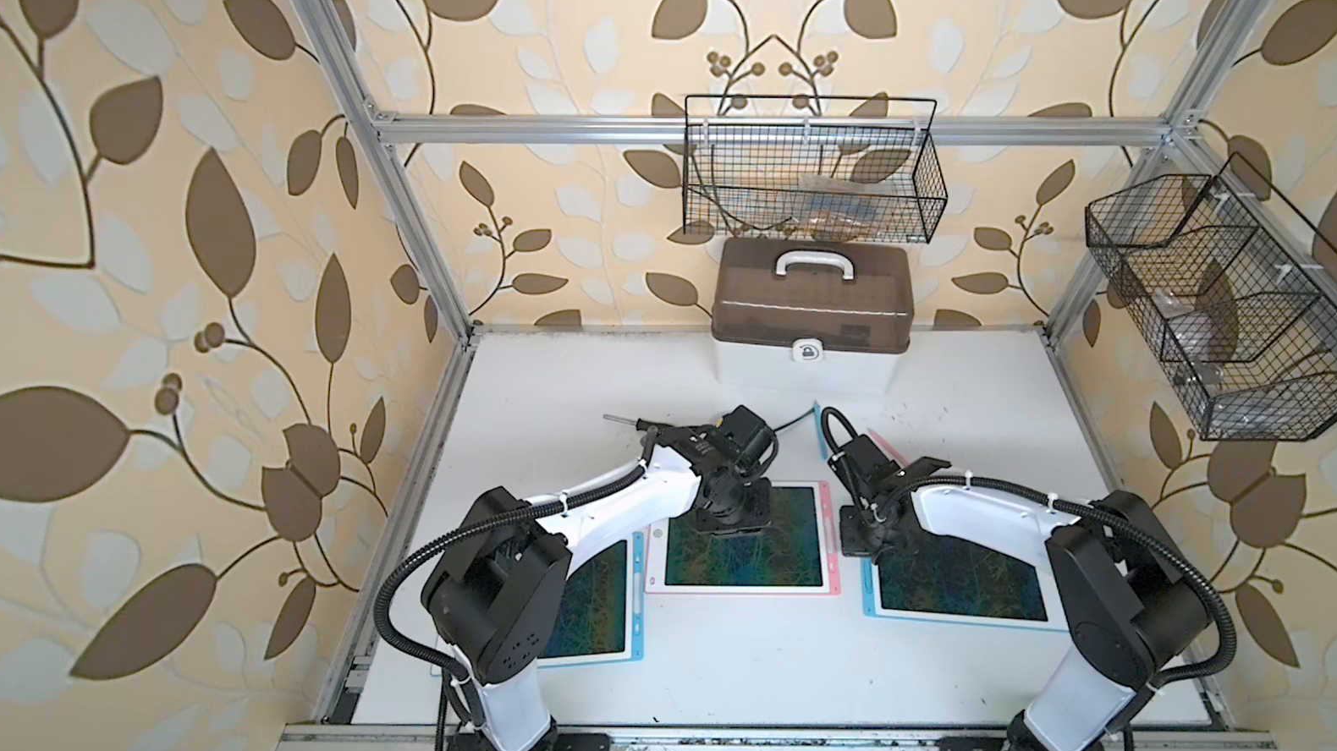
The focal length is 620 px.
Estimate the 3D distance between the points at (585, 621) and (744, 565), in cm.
23.9
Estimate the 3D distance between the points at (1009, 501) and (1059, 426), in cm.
61.3
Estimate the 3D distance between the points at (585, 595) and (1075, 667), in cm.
61.8
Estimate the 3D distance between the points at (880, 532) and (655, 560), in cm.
34.6
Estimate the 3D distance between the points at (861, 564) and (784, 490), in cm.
16.3
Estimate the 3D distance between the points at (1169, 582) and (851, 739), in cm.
45.6
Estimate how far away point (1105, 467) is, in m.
1.086
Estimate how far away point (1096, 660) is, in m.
0.501
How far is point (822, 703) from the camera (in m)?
0.811
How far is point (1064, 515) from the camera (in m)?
0.523
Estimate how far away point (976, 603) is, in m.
0.890
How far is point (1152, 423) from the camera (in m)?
1.013
